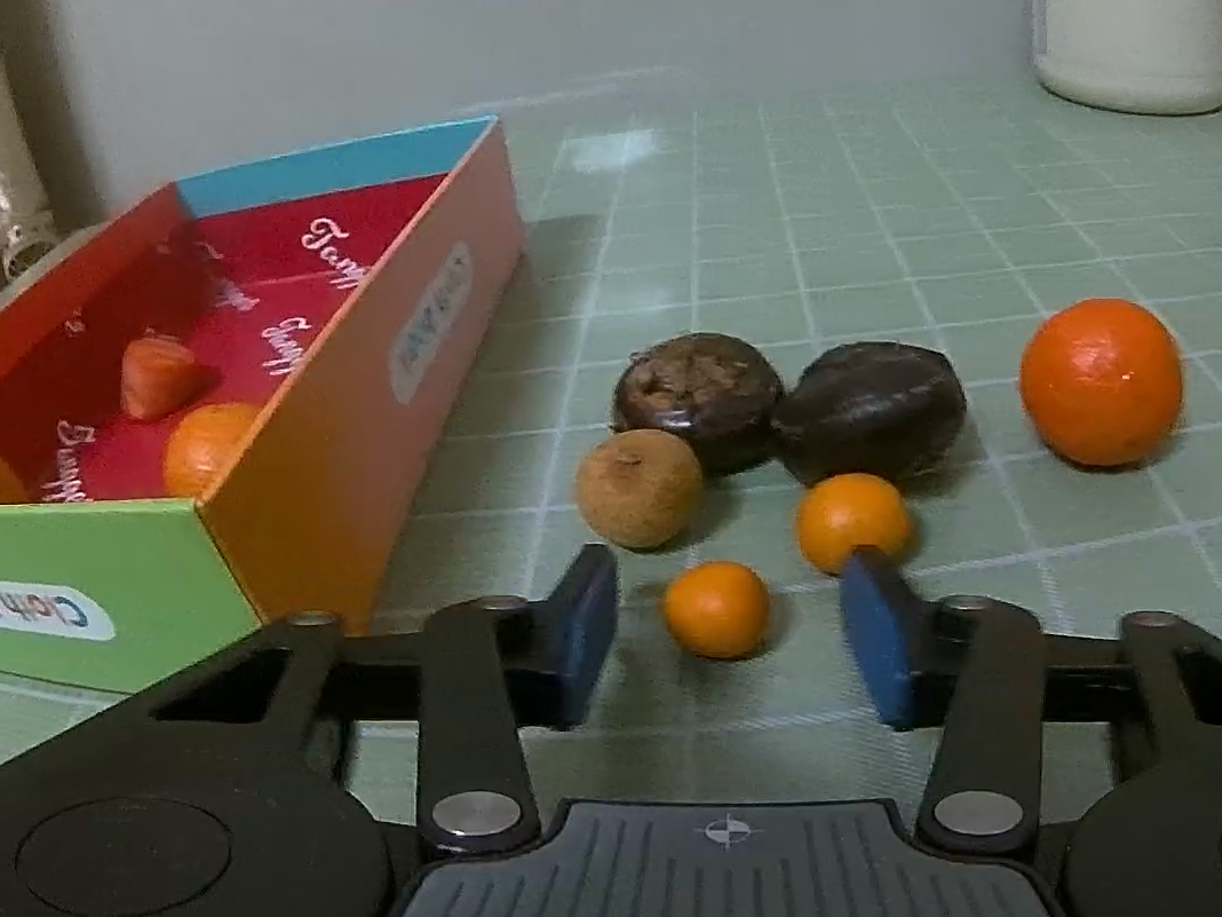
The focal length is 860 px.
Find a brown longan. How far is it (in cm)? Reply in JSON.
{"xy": [639, 489], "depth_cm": 17.4}
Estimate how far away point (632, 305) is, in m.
0.289
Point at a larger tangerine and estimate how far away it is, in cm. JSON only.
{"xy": [1102, 380], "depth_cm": 17.1}
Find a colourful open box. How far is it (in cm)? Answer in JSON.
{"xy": [158, 406], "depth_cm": 25.0}
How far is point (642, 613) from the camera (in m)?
0.169
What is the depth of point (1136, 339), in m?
0.172
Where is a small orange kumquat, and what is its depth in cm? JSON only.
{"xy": [715, 609], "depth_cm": 14.9}
